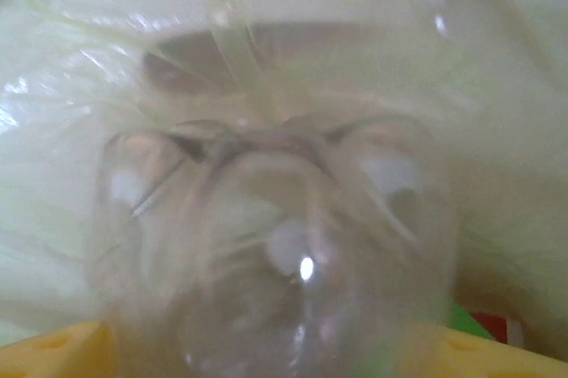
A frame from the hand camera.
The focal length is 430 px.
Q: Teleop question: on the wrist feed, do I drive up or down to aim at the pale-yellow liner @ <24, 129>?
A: up
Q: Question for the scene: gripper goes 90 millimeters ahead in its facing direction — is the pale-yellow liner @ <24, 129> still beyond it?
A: no
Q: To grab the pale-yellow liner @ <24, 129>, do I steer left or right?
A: left
